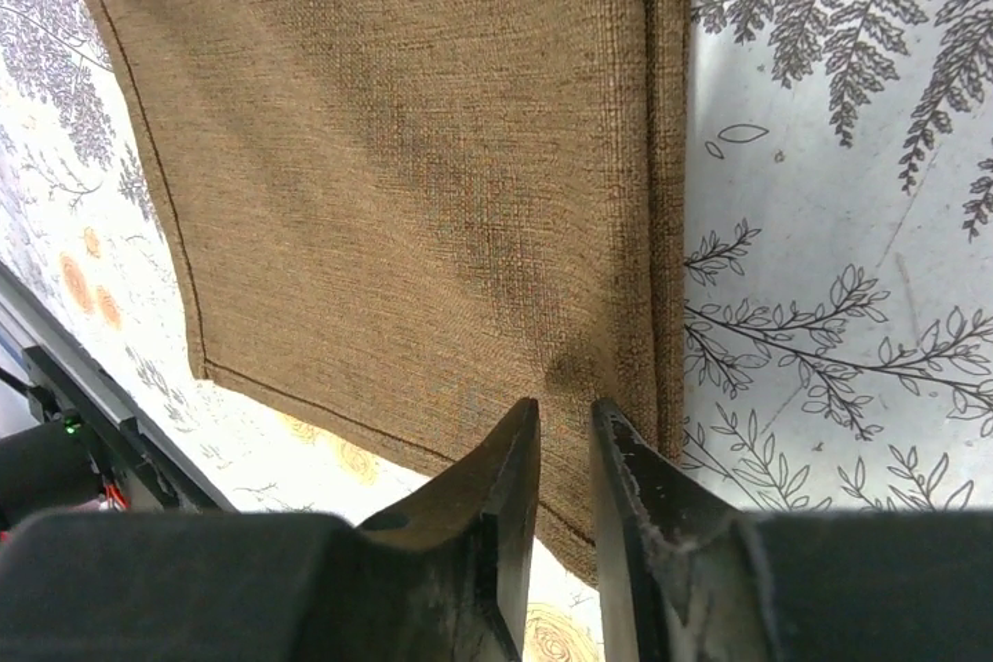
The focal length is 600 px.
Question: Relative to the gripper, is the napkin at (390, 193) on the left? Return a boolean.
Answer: true

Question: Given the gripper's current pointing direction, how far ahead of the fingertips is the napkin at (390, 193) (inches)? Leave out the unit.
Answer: 2.2

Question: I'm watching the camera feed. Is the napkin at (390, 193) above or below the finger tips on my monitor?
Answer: above

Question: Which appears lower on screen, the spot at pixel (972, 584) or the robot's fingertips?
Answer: the spot at pixel (972, 584)

